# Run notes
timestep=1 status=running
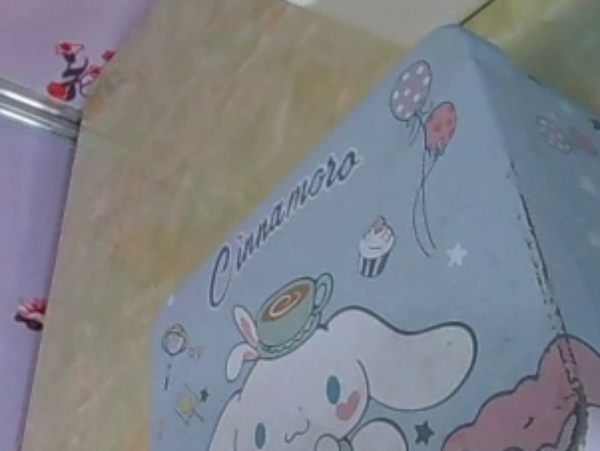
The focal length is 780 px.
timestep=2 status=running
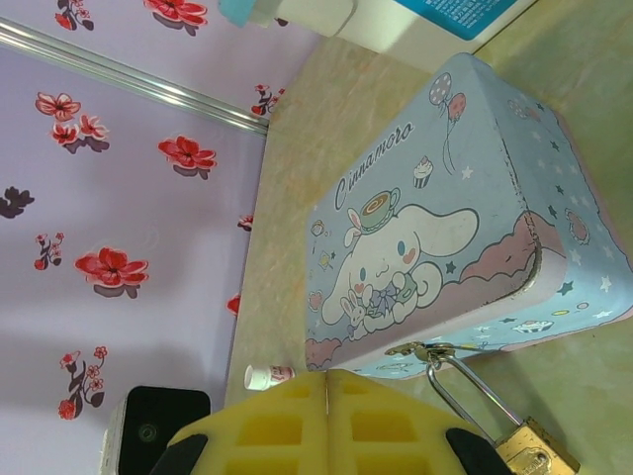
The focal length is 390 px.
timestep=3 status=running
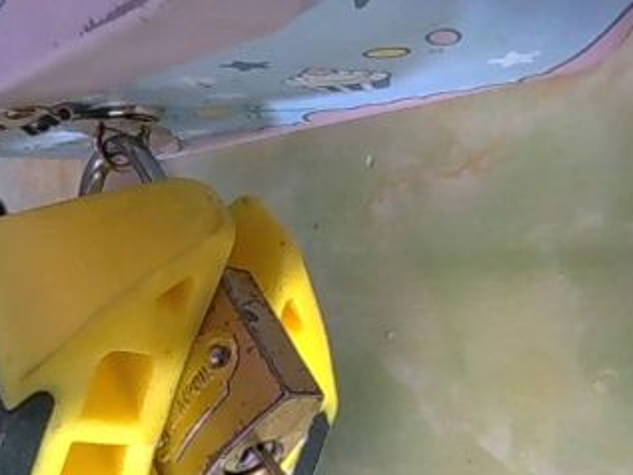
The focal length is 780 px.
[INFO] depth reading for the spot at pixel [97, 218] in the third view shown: 11.5 centimetres
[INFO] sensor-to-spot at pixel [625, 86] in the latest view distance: 11.6 centimetres
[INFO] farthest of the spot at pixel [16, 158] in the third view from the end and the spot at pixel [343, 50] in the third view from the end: the spot at pixel [16, 158] in the third view from the end
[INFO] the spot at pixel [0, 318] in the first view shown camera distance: 77.5 centimetres
